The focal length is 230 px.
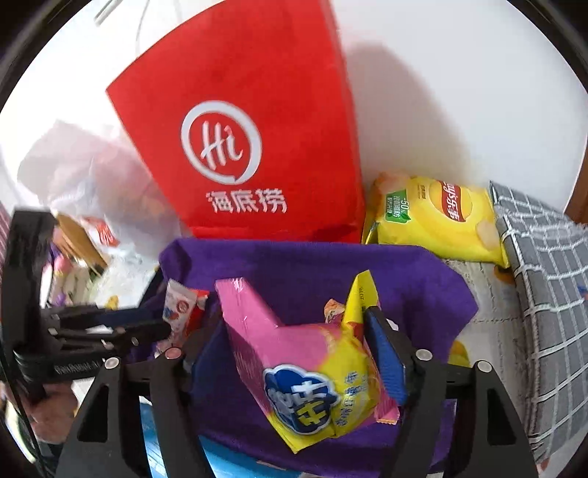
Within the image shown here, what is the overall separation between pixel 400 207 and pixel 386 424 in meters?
0.211

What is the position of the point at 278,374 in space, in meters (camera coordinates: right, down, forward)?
(-0.008, 0.050, 0.082)

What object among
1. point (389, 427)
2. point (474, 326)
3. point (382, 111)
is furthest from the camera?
point (382, 111)

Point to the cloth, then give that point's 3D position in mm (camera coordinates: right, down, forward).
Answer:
(312,265), at (15, 16, 246)

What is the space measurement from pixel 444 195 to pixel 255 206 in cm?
21.7

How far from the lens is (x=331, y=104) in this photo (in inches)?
4.98

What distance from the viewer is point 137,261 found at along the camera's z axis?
350 mm

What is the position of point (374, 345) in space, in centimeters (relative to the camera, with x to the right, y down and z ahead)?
(3.5, 4.4, 9.5)

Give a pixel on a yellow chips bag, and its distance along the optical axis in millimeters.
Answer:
[437, 217], 213 millimeters

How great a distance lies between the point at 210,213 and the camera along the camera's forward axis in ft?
0.832

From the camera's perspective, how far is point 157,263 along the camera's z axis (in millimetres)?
334

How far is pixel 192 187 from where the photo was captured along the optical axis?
22.4 cm

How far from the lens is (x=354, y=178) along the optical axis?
0.566 feet

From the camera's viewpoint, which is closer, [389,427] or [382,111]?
[389,427]

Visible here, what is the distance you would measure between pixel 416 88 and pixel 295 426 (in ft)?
1.064

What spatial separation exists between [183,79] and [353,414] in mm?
246

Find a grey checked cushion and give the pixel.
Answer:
(544, 279)

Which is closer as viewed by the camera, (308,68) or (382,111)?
(308,68)

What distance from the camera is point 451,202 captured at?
218 mm

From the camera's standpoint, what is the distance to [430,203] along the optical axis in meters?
0.222
